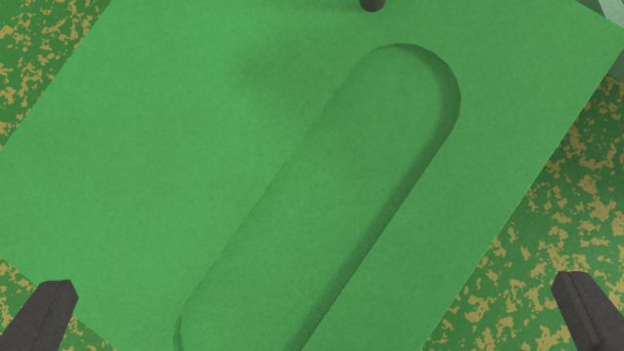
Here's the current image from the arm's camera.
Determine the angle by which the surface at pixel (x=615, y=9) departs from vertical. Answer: 90°.
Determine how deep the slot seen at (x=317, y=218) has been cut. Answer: 0.4 centimetres.
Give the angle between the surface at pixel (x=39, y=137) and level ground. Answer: 0°.
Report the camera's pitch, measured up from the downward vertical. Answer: 9°.
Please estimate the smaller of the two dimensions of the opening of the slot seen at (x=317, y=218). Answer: 4.4 centimetres.
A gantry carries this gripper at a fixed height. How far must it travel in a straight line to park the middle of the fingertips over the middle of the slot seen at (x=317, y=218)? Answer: 1.9 centimetres.
